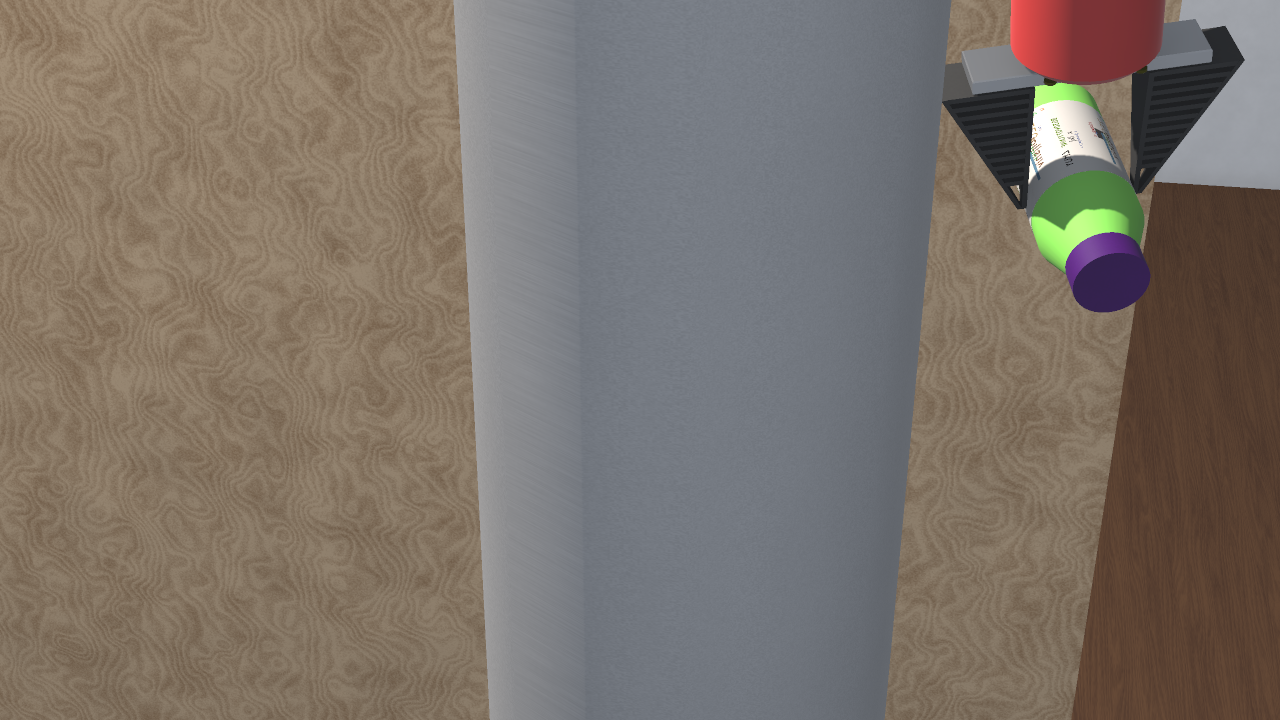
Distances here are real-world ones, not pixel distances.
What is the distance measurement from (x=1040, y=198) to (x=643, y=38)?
0.496 meters

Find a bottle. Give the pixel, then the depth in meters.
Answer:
(1084, 201), 0.678 meters

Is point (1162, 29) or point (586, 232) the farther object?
point (1162, 29)

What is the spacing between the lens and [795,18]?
0.741ft

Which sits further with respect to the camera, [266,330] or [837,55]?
[266,330]

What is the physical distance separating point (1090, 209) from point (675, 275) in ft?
1.538

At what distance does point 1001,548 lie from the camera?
931 millimetres

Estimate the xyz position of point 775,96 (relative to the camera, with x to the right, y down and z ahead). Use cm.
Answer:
(1.8, -3.5, 23.1)

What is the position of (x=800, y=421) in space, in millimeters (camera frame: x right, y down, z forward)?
(24, 9, 257)

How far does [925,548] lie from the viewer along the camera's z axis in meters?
0.940

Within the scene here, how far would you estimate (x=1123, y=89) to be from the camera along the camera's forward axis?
30.92 inches

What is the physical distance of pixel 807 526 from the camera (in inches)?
10.54

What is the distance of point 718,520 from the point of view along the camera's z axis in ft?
0.861

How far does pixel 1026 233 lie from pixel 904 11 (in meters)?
0.616

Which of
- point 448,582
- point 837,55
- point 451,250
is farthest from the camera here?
point 448,582

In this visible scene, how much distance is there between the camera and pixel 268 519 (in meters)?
1.023

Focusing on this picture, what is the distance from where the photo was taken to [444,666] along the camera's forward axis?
3.468 ft

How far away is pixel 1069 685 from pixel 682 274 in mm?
790
